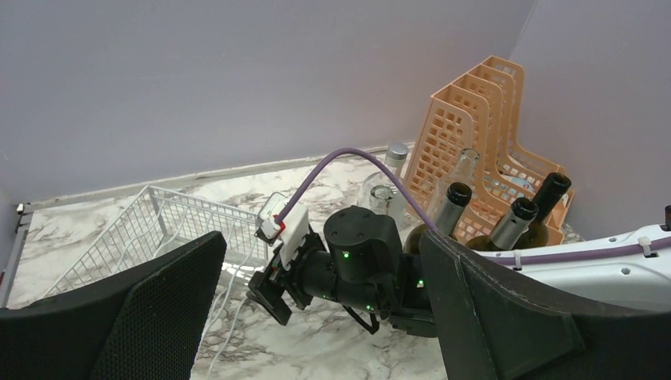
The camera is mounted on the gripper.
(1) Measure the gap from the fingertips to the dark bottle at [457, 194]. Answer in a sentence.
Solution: The dark bottle at [457, 194] lies roughly 11.5 inches from the fingertips.
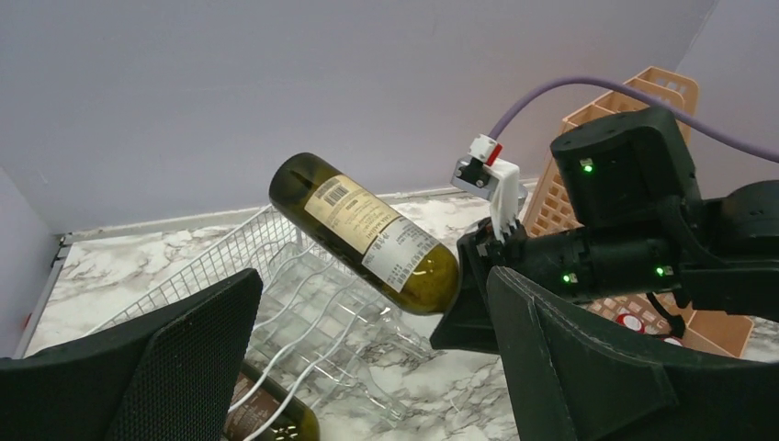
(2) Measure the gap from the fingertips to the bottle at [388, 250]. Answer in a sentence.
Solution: The bottle at [388, 250] lies roughly 7.7 inches from the fingertips.
